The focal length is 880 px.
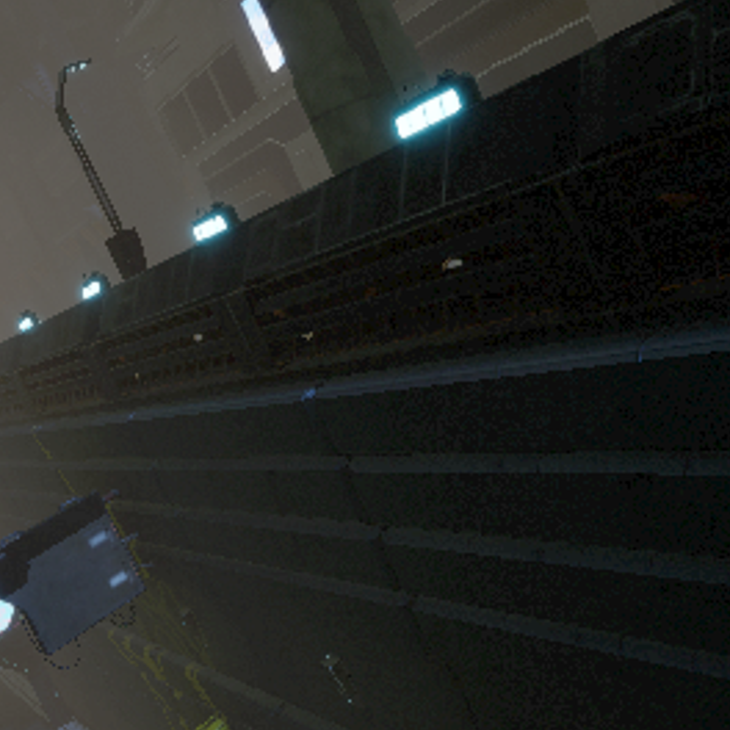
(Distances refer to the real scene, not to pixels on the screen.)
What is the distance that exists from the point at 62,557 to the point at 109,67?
36.0 metres

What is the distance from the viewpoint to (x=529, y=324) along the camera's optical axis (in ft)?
26.4

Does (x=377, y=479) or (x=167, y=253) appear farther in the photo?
(x=167, y=253)

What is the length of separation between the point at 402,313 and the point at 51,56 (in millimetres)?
42869

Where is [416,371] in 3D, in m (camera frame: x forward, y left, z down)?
(9.02, -0.50, 0.04)

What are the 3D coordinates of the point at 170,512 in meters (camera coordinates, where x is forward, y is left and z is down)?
(15.99, 3.54, 2.61)

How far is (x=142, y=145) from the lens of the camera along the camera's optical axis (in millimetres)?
46369

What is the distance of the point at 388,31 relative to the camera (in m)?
13.2

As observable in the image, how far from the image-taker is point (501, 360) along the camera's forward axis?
314 inches

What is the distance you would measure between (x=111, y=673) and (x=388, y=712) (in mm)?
14895

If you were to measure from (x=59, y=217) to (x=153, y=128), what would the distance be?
10323mm

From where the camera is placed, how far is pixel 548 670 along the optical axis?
368 inches

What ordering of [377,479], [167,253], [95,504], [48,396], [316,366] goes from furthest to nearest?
[167,253] > [48,396] > [95,504] > [316,366] > [377,479]

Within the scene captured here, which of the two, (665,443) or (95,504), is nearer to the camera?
(665,443)

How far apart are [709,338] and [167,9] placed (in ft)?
113

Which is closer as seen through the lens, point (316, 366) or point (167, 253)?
point (316, 366)

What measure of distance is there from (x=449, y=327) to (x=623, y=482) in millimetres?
2369

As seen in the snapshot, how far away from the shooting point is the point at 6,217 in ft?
198

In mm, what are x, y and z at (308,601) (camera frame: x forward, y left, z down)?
(13055, 853, 3370)

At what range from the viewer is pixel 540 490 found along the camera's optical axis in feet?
26.7

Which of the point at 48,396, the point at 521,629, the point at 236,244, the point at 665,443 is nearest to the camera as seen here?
the point at 665,443

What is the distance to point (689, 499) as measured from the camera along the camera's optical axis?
6921 mm

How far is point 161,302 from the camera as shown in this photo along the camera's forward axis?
13975 mm
